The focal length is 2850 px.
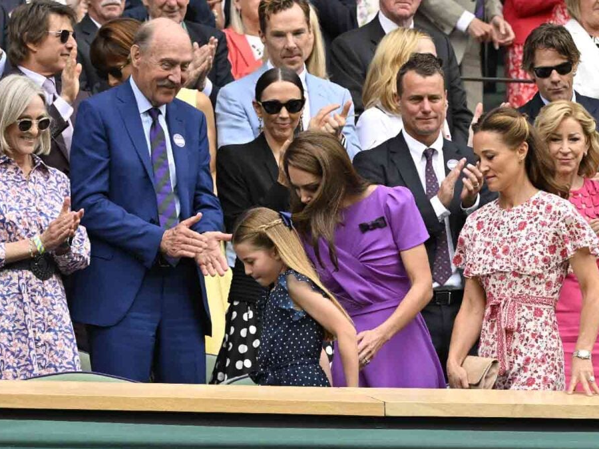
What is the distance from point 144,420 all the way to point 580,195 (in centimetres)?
509

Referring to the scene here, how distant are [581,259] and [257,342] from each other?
1796 mm

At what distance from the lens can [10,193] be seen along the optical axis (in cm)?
1146

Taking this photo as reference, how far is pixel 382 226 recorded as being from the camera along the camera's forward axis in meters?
10.6

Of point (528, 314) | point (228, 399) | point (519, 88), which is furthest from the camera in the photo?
point (519, 88)

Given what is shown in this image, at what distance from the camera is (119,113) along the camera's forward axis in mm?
11573

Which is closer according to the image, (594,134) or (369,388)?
(369,388)

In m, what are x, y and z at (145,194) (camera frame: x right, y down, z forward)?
(-0.62, -0.12, 11.58)

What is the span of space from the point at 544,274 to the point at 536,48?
4.19 m

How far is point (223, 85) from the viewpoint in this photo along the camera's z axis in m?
15.6

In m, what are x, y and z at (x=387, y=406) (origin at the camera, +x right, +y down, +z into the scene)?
(0.24, 0.50, 7.85)

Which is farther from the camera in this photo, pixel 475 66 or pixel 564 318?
pixel 475 66

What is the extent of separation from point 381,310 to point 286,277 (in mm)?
517

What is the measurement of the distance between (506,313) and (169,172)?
5.94ft

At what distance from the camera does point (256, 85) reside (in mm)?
12754

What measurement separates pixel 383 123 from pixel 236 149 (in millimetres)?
1700

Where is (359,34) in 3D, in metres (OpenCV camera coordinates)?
(0.34, -1.06, 15.87)

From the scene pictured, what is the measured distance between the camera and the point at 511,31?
17640 millimetres

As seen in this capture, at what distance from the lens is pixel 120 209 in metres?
11.3

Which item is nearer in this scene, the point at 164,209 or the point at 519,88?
the point at 164,209

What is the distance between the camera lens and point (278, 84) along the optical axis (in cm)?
1253

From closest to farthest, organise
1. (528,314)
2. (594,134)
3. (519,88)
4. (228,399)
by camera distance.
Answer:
(228,399) → (528,314) → (594,134) → (519,88)

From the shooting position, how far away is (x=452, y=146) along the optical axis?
12.7 m
